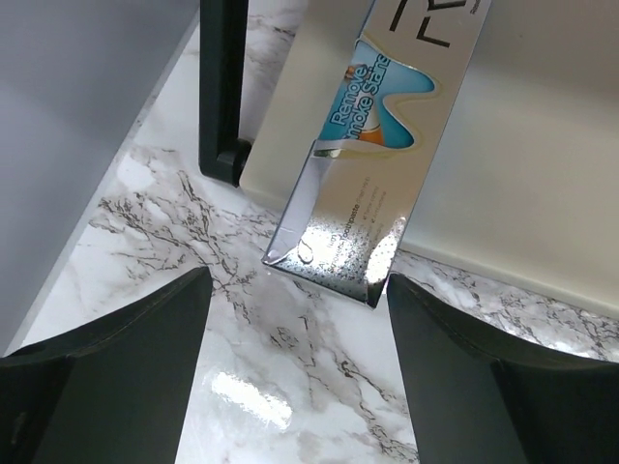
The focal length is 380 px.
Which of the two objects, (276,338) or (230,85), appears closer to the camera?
(230,85)

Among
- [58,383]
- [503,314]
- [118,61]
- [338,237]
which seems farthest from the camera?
[118,61]

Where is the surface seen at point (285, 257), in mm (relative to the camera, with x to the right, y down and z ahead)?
(-10, 8, 146)

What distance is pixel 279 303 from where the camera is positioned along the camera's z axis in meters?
0.21

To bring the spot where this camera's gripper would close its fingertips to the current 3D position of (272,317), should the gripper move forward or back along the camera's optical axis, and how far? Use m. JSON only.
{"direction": "forward", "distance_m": 0.064}

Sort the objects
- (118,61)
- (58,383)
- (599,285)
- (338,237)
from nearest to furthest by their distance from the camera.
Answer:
(58,383) → (338,237) → (599,285) → (118,61)

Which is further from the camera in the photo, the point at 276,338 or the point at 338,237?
the point at 276,338

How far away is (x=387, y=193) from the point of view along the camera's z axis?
0.479ft

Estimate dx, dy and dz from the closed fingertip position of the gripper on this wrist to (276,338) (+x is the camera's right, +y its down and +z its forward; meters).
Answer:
(-0.014, 0.038, 0.062)

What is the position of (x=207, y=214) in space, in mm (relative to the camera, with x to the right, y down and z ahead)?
(-62, -13, 224)

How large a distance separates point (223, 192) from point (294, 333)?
0.302 feet

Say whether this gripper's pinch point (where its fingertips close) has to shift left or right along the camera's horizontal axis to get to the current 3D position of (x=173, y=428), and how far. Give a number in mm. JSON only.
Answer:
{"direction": "left", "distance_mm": 36}

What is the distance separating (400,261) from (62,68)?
0.696 feet

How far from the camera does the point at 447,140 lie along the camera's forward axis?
0.19 meters

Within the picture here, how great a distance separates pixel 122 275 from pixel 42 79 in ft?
0.37

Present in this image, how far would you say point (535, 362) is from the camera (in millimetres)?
64

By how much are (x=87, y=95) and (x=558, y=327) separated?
0.30 metres

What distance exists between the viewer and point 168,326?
11.4 centimetres

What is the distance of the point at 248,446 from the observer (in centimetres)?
20.4

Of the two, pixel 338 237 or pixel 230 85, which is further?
pixel 230 85

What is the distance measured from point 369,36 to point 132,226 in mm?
169

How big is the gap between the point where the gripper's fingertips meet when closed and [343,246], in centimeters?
2.4

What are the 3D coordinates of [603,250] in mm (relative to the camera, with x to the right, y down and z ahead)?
(137, 7, 177)

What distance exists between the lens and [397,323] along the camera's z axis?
0.14 m

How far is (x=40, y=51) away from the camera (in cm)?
18.8

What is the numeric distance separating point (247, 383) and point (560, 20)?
0.837ft

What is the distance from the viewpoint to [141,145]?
23.5 centimetres
